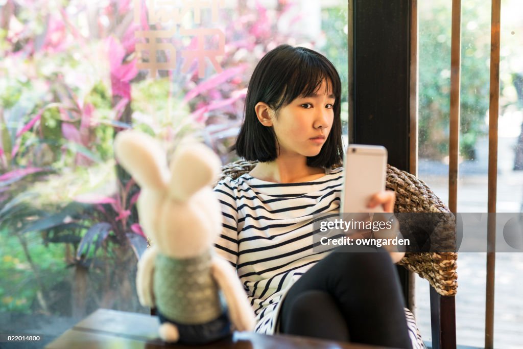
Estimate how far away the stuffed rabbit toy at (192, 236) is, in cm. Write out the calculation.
Opposite edges: (145, 134), (188, 324)
True size ≈ 29.2 cm
Size in pixels = √((188 − 145)² + (324 − 134)²) = 195 px
Focal length ≈ 440 px
Distance from the camera = focal length × true size ÷ size in pixels = 440 × 29.2 ÷ 195 = 65.9 cm
